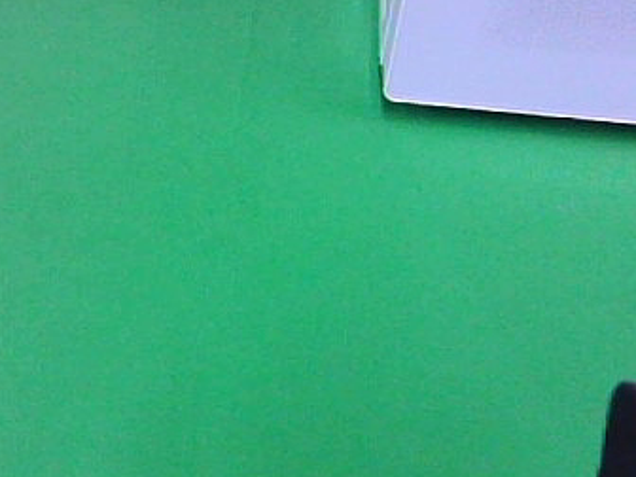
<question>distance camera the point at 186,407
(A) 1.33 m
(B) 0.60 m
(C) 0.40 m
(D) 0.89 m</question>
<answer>(C) 0.40 m</answer>
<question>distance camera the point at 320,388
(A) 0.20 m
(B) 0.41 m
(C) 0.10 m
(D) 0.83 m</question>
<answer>(B) 0.41 m</answer>
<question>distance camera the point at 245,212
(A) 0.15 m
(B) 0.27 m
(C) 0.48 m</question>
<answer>(C) 0.48 m</answer>
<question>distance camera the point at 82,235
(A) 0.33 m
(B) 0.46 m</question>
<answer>(B) 0.46 m</answer>
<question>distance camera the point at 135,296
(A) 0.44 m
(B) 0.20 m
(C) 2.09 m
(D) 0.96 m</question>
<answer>(A) 0.44 m</answer>
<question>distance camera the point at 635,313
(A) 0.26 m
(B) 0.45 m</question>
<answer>(B) 0.45 m</answer>
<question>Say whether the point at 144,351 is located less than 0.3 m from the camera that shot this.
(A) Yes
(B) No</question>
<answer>(B) No</answer>
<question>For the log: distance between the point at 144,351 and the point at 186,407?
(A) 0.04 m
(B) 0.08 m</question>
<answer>(A) 0.04 m</answer>
